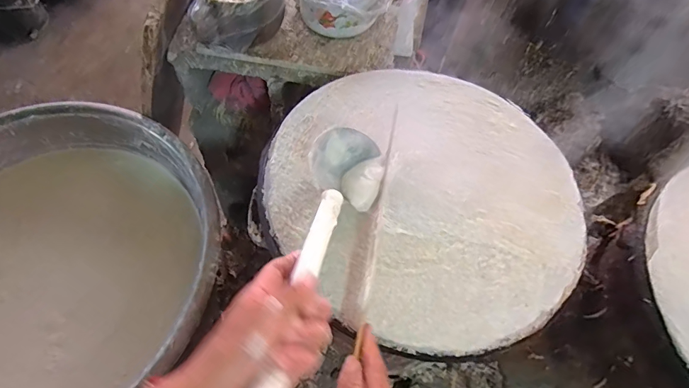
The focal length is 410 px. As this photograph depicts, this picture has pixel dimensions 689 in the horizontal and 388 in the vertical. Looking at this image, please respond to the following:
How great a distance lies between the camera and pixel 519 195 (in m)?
0.518

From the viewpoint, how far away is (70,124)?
0.729 metres

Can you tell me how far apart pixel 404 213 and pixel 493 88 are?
2.517ft

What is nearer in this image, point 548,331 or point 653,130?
point 548,331

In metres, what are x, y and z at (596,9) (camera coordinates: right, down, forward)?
(0.528, -0.392, 0.928)

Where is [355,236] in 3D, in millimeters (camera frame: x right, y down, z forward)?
(10, 47, 462)

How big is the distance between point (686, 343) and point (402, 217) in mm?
315

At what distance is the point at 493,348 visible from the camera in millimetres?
442

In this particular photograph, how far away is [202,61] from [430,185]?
0.444 metres

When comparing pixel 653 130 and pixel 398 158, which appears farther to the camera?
pixel 653 130

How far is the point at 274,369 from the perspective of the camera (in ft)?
0.880

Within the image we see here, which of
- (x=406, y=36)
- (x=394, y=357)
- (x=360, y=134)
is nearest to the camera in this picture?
(x=360, y=134)

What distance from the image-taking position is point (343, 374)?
365 millimetres

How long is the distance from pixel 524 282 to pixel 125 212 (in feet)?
2.134

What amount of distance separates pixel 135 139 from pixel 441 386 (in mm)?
784

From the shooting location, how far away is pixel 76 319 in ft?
2.008

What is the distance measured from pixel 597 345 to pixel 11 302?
859 millimetres

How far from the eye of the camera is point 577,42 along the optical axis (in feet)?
3.229

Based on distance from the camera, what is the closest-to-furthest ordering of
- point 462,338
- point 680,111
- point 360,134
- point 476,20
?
point 462,338 → point 360,134 → point 476,20 → point 680,111

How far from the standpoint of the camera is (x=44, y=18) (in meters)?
1.675

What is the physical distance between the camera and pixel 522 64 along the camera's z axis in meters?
1.040

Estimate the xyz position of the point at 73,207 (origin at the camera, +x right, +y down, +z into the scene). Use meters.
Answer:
(-0.492, 0.025, 0.706)

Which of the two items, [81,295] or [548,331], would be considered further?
[548,331]
